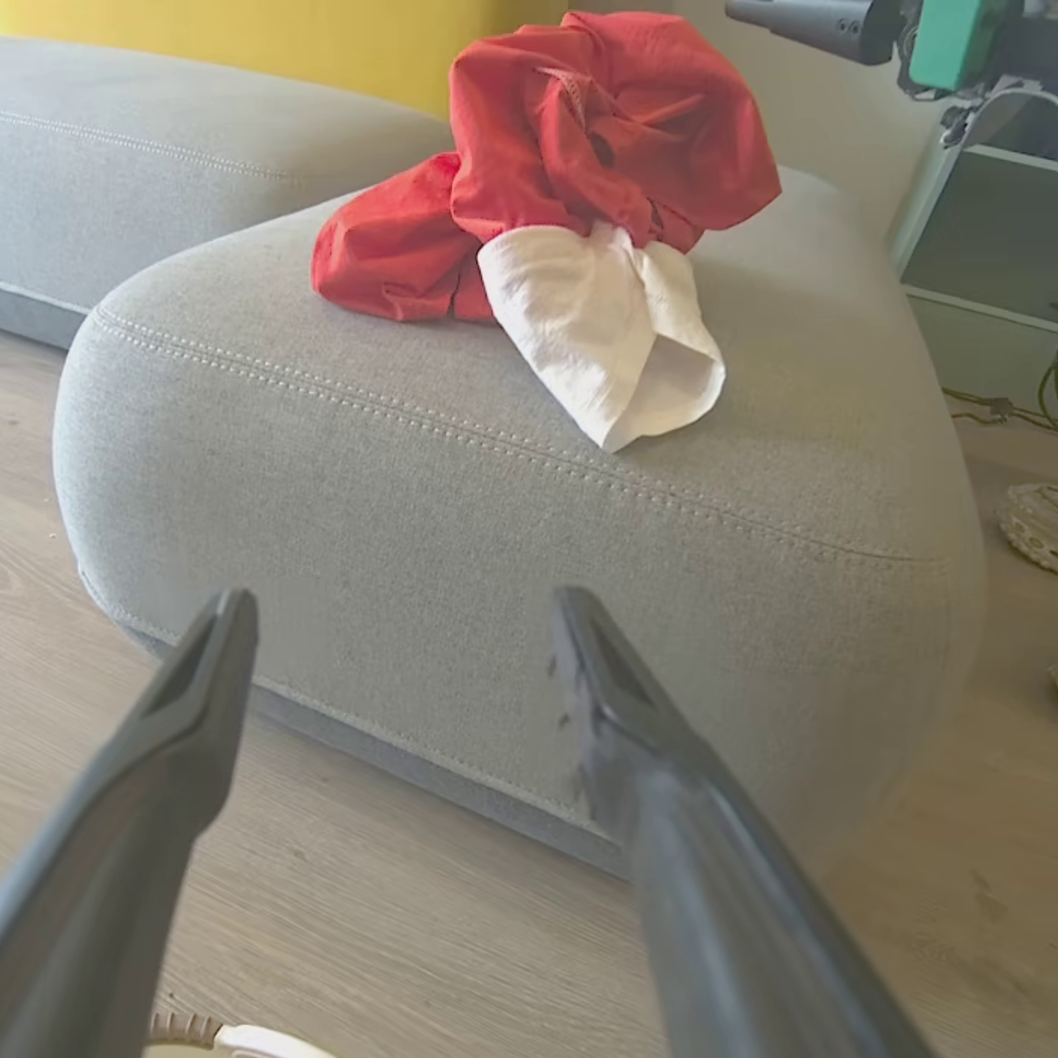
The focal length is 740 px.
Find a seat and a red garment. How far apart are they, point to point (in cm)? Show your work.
Seat: at (489, 499), depth ≈ 38.0 cm
Red garment: at (579, 137), depth ≈ 38.1 cm
Difference in the image plane ≈ 19.5 cm
Depth difference = 38.1 - 38.0 = 0.1 cm
Distance = √(difference in the image plane² + depth difference²) = √(19.5² + 0.1²) = 19.5 cm
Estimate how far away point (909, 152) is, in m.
1.299
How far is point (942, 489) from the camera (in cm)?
37.5
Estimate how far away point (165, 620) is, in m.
0.524
